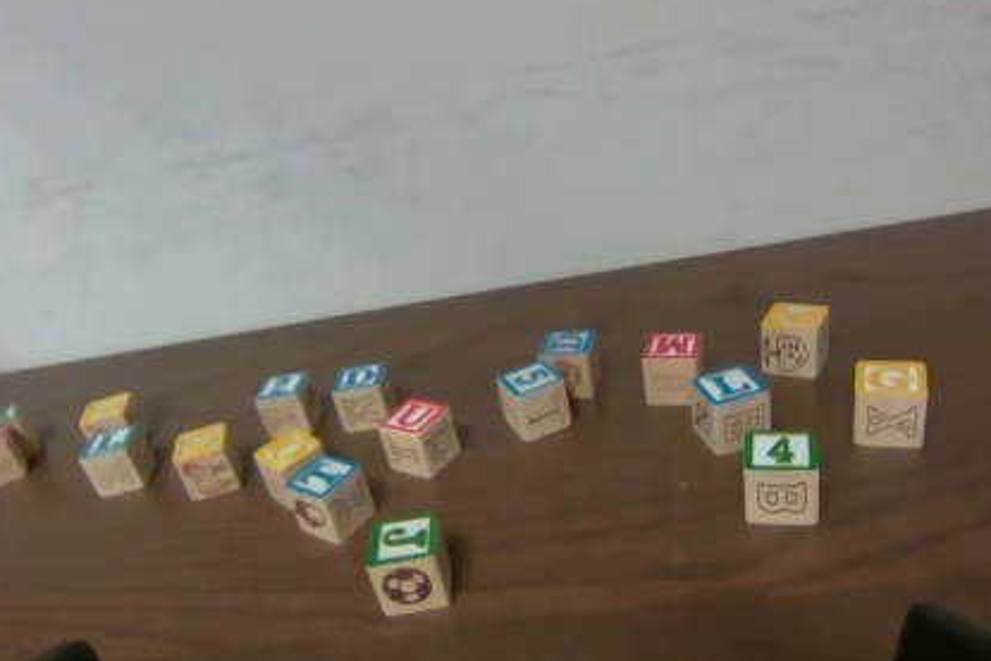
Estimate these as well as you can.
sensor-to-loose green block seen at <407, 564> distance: 32.6 centimetres
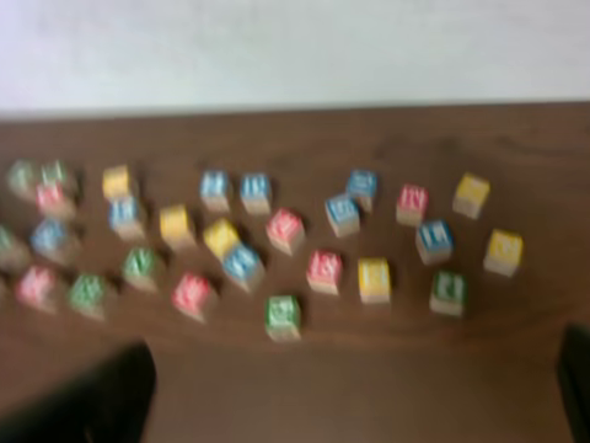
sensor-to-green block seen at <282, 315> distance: 38.9 centimetres
